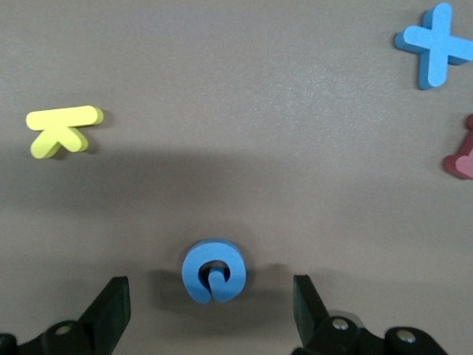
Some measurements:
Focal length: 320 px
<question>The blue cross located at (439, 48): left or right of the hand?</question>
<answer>Right</answer>
